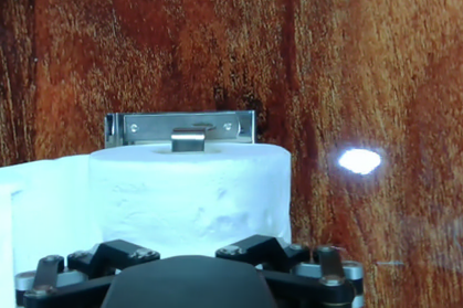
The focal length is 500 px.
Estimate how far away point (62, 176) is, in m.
0.347
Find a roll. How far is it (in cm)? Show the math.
Location: (180, 203)
Opposite edges: (91, 202), (290, 198)
Size in pixels = sqrt((290 - 91)^2 + (202 - 198)^2) = 199 px
Real size: about 9.5 cm
Depth = focal length * real size / size in pixels = 500 * 9.5 / 199 = 23.9 cm
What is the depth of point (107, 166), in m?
0.229
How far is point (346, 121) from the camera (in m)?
0.347
